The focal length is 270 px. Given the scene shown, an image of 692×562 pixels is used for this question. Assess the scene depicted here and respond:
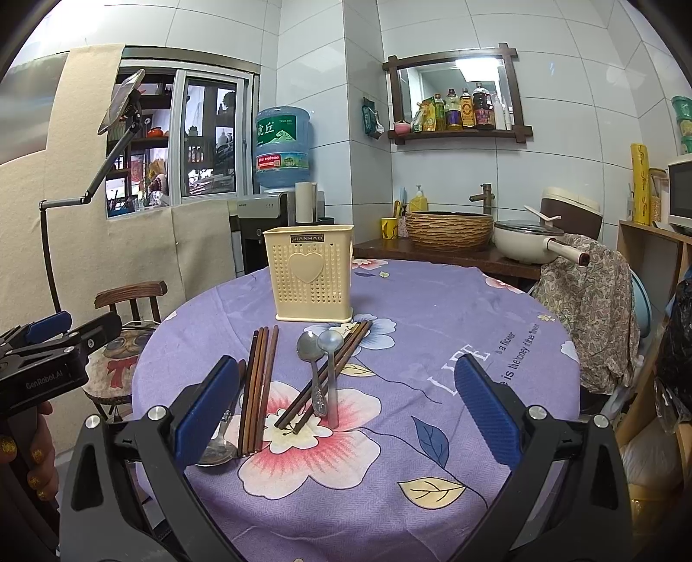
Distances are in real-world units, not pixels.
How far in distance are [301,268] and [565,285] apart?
0.813m

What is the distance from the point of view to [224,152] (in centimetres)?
117.1

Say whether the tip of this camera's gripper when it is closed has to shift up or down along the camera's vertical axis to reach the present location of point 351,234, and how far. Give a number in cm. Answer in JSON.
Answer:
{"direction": "up", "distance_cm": 10.5}

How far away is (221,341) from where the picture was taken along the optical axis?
1.243 ft

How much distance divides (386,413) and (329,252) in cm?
25.2

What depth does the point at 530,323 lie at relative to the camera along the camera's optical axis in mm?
383

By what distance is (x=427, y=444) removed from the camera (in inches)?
7.39

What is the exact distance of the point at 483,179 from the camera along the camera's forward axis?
3.701 ft

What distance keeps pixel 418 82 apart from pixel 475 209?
2.599 ft

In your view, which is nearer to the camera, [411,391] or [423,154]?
[411,391]

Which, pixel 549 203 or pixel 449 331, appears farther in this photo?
pixel 549 203

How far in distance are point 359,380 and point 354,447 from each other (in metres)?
0.101

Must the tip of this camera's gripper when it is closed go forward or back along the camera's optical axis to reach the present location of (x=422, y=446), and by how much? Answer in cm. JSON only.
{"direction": "forward", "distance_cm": 5.7}

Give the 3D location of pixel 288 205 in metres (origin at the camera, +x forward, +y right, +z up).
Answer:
(1.052, -0.234, 0.302)

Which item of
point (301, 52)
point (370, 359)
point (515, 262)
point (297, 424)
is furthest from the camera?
point (301, 52)

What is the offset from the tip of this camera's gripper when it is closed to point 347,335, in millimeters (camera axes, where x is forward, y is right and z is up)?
(260, 2, -47)

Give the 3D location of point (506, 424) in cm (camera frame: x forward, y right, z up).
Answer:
(6.2, 5.0, -4.5)

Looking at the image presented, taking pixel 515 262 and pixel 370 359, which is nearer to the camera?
pixel 370 359

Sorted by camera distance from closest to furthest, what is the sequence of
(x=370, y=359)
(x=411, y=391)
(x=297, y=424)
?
(x=297, y=424) < (x=411, y=391) < (x=370, y=359)

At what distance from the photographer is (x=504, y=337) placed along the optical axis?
0.345 meters

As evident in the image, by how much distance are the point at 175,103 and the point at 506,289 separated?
56.78 inches

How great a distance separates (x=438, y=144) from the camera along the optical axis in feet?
3.982

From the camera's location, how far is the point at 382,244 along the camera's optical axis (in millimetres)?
1173

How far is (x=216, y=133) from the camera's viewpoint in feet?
3.627

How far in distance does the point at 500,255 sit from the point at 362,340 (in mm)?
789

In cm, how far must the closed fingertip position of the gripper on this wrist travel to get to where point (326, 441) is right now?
13.1

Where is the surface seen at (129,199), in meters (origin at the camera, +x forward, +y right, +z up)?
(0.867, -0.972, 0.361)
